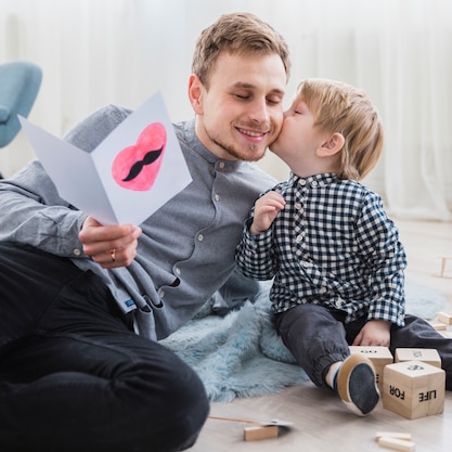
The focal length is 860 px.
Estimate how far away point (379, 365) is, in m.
1.395
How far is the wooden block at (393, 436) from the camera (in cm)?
121.0
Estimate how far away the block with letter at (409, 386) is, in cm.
130.2
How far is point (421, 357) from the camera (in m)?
1.392
